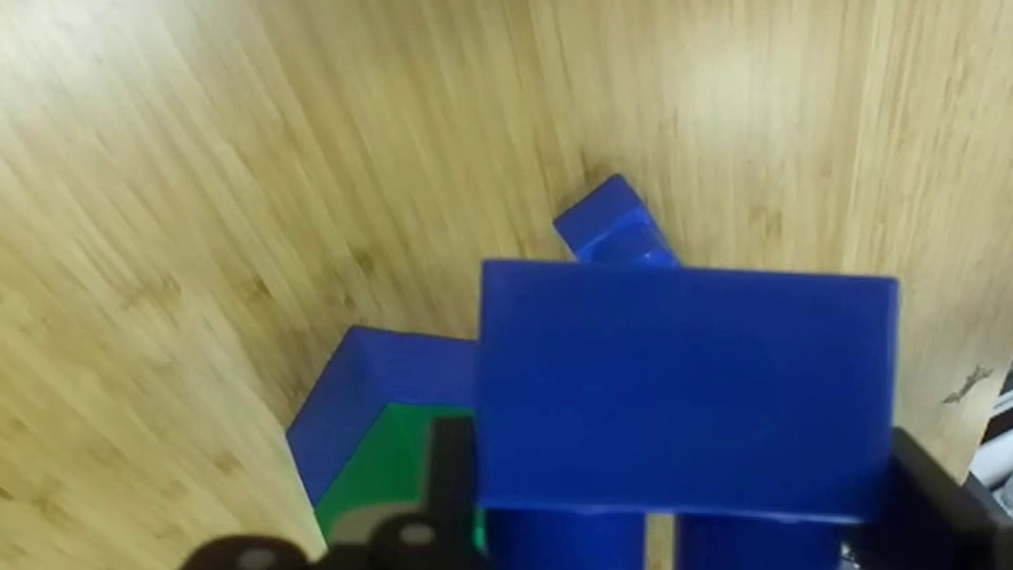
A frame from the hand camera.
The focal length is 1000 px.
If the gripper is at the image centre, which way, right or left, must it move in the image to get away from the chunky blue studded plastic brick at [686, 386]?

left

If someone blew on the chunky blue studded plastic brick at [686, 386] from the side facing the middle of the photo, which way would it drift in the image, right or left?

right

